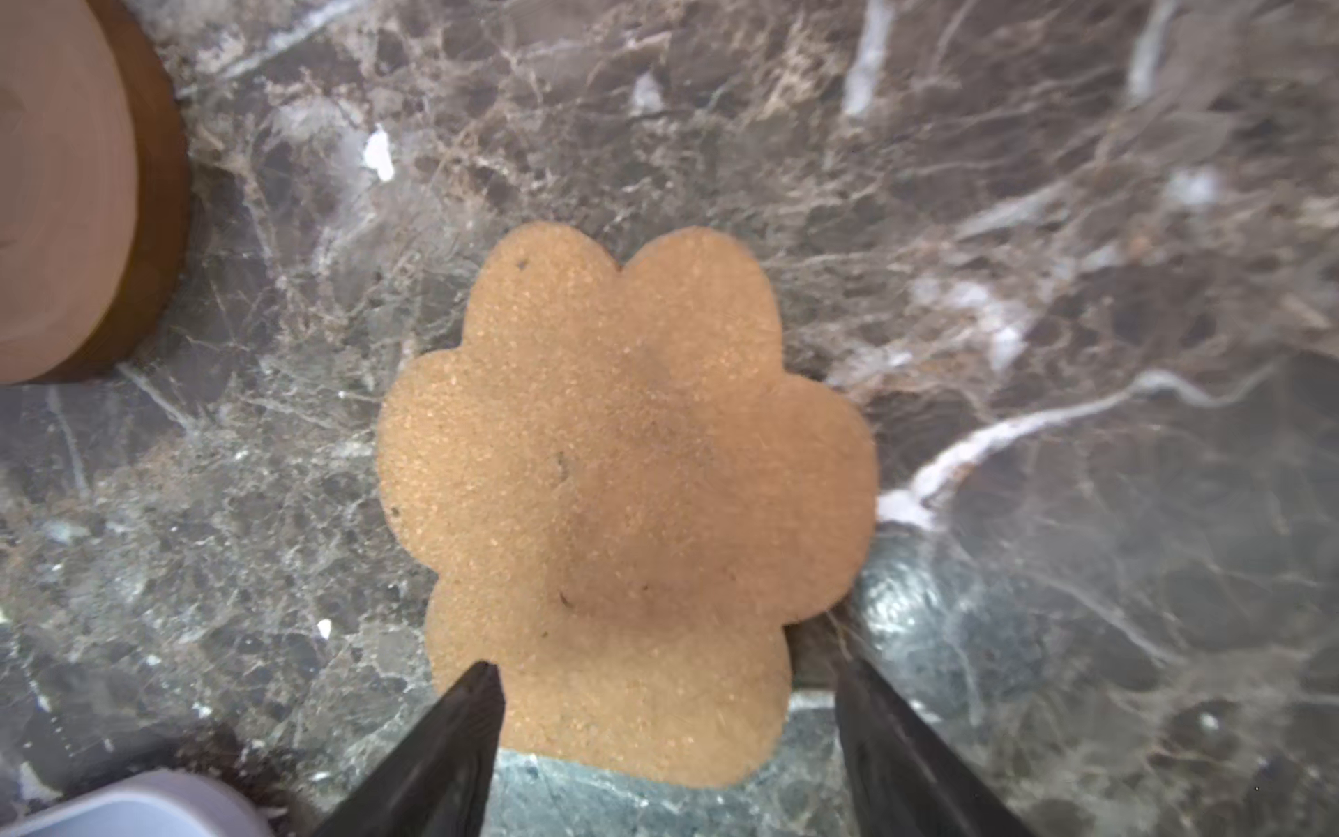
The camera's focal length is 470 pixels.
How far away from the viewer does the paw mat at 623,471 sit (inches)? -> About 4.3 inches
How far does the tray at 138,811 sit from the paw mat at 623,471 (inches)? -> About 7.1 inches
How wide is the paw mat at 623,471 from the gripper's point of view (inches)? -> About 4.6 inches
